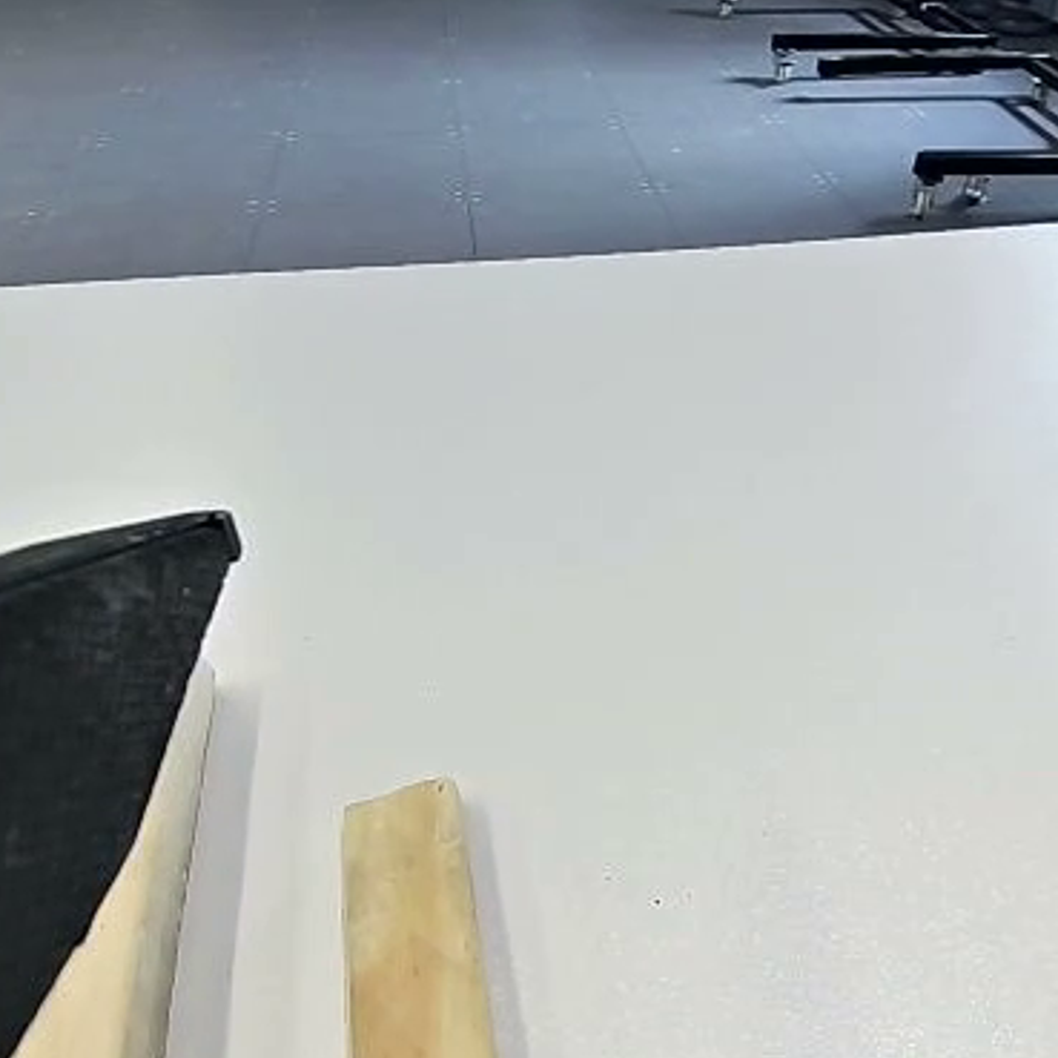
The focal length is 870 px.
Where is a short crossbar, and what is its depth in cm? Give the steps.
Pixel: (422, 967)
Opposite edges: (346, 963), (481, 957)
Apparent size = √((481 − 346)² + (963 − 957)²) = 135 px
True size ≈ 2.7 cm
Distance = focal length × true size / apparent size = 870 × 2.7 / 135 = 17.4 cm
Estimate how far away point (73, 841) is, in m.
0.07
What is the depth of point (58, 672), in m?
0.07
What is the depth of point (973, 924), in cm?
19.1
